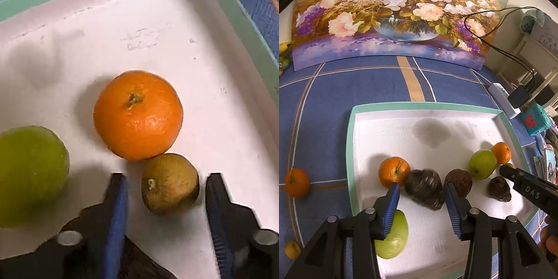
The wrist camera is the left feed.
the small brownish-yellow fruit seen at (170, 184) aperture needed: 24 millimeters
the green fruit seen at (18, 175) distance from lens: 106 millimeters
